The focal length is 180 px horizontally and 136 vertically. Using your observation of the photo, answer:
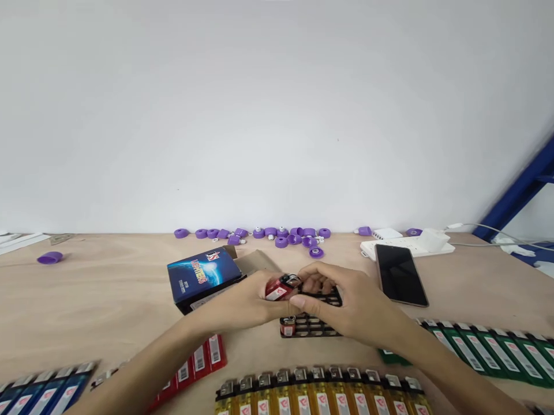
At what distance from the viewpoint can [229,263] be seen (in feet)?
1.238

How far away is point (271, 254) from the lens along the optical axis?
19.59 inches

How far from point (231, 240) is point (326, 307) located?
396 mm

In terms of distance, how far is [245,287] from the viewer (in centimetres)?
21.4

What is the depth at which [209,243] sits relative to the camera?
57.4cm

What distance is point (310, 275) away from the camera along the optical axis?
0.786 feet

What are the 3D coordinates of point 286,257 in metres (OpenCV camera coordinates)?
(0.025, 0.179, 0.483)

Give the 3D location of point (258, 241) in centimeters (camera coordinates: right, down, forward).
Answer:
(-5.6, 14.2, 55.7)

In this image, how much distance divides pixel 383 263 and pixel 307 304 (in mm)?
1420

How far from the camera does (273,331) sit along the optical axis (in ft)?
1.021

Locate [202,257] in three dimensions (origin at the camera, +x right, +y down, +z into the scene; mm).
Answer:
(-165, 147, 397)

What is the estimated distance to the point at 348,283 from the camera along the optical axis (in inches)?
7.65

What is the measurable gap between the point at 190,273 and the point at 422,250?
22.35 inches

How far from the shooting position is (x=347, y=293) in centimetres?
19.0

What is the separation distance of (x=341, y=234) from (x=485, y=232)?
444 mm

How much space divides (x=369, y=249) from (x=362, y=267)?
0.069 metres

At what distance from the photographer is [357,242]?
54.6cm
